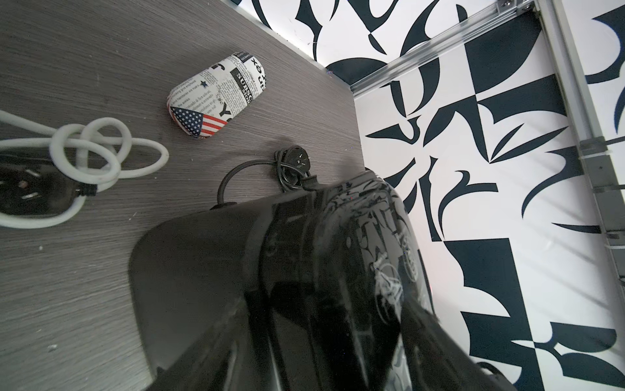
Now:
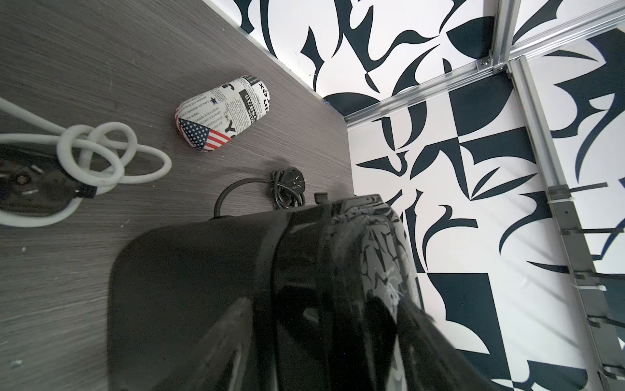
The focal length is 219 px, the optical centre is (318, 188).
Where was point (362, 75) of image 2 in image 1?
[365, 36]
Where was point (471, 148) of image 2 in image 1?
[491, 105]
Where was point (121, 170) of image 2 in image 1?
[118, 166]
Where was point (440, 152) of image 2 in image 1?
[456, 113]
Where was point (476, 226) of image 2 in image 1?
[496, 190]
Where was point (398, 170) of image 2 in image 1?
[411, 137]
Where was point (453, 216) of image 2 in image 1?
[471, 181]
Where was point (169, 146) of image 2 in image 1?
[166, 136]
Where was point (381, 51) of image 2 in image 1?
[384, 6]
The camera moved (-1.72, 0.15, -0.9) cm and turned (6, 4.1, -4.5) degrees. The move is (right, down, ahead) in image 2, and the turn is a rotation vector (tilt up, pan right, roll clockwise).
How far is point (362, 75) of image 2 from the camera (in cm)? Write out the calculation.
In image 1: (365, 36)
Lens distortion: small, but non-square pixels can throw off triangulation
Depth by eye ≈ 58.9 cm
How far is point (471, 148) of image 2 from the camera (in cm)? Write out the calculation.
In image 1: (491, 105)
Lens distortion: small
With the camera's turn undone = (491, 105) rotated by (-6, -4.1, 4.5) degrees = (467, 146)
Disparity in x = 467 − 471 = -4 px, too small to triangulate
Depth by eye ≈ 57.2 cm
